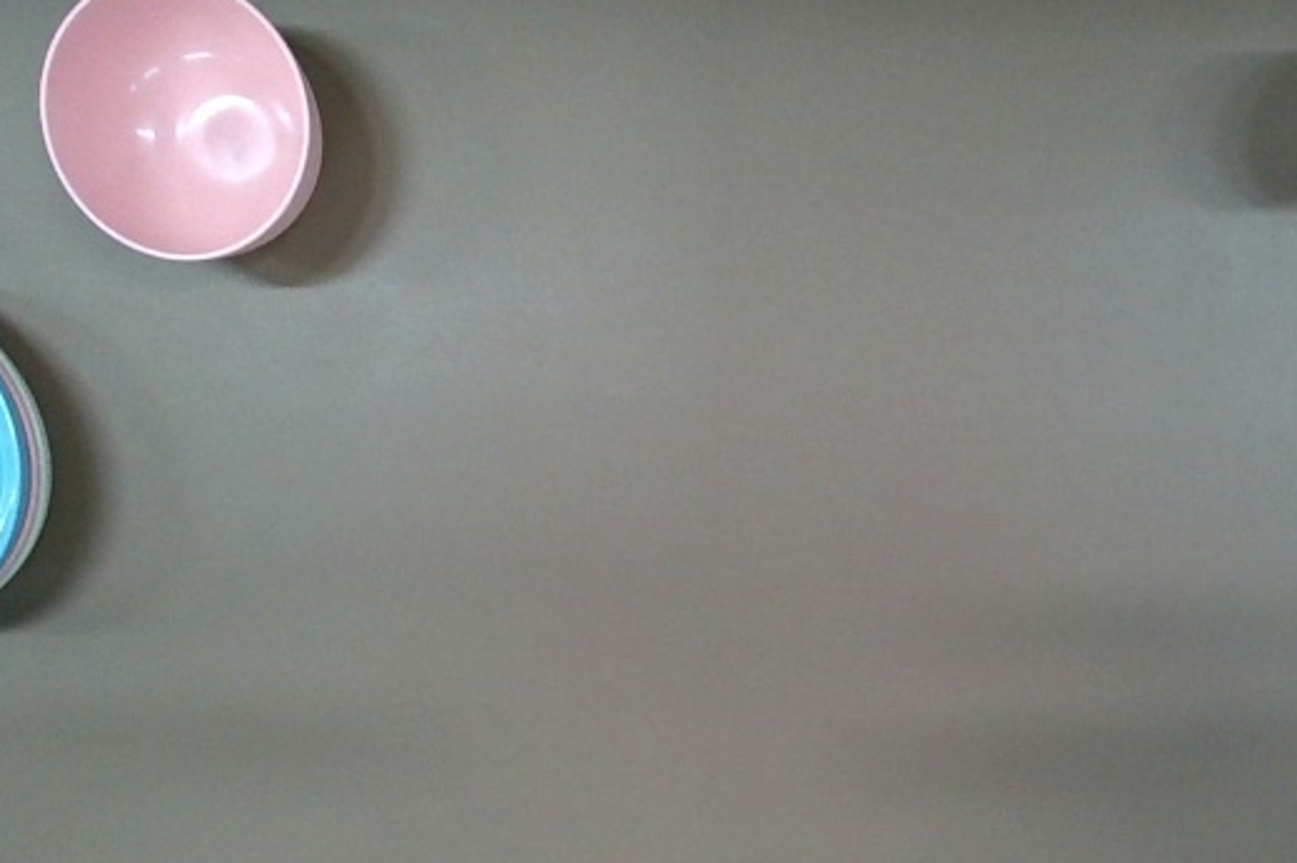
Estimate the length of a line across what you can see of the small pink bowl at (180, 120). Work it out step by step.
True size ≈ 13.1 cm
Opposite edges: (58, 176), (293, 59)
Size in pixels = √((293 − 58)² + (176 − 59)²) = 263 px
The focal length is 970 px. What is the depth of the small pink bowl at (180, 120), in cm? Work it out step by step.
Depth = focal length × true size ÷ size in pixels = 970 × 13.1 ÷ 263 = 48.3 cm
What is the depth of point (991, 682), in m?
0.566
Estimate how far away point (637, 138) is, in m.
0.521
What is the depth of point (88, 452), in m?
0.561
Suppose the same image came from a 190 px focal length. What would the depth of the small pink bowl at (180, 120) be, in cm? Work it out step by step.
Depth = focal length × true size ÷ size in pixels = 190 × 13.1 ÷ 263 = 9.5 cm
